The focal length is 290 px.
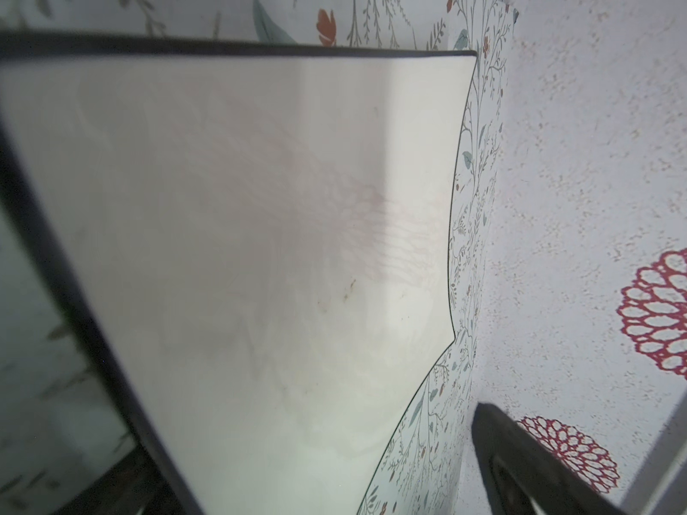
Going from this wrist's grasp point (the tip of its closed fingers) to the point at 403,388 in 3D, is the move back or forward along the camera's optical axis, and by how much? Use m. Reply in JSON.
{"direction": "forward", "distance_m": 0.137}

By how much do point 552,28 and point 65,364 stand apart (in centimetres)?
49.7

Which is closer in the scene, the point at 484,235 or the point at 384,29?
the point at 384,29

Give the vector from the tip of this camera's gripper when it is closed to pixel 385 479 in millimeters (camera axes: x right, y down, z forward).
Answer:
(41, 140, 172)

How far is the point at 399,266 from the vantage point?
0.608 feet

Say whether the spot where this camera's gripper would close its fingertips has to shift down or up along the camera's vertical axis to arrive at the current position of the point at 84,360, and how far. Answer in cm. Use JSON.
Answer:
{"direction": "up", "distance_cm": 2.7}

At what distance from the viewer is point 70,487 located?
73 mm

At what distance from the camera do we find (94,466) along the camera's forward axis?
0.08 m

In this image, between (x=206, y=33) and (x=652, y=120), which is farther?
(x=652, y=120)

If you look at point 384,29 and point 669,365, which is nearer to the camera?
point 384,29

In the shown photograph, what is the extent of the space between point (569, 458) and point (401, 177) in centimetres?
70.3

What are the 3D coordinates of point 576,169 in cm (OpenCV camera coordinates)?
(30.4, -10.8, 38.0)

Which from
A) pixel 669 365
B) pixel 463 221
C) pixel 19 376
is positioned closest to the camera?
pixel 19 376

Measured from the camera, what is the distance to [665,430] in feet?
1.46

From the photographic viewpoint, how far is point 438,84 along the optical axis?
170mm

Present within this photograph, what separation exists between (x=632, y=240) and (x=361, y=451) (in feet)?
1.41

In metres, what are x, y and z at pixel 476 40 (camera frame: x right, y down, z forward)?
(0.111, -0.170, 0.241)

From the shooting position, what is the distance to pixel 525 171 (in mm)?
415

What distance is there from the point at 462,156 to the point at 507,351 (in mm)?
433

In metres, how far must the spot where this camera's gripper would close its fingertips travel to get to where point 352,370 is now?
0.07

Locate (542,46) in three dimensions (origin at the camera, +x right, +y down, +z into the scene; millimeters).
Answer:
(242, -239, 353)

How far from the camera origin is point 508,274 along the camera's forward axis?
0.49m

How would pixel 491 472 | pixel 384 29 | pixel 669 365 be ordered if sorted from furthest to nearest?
pixel 669 365, pixel 384 29, pixel 491 472

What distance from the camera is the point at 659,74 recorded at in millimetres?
308

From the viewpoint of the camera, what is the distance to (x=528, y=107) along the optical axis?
38.3cm

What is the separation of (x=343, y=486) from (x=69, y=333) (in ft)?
0.53

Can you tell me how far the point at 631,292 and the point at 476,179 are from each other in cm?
28.9
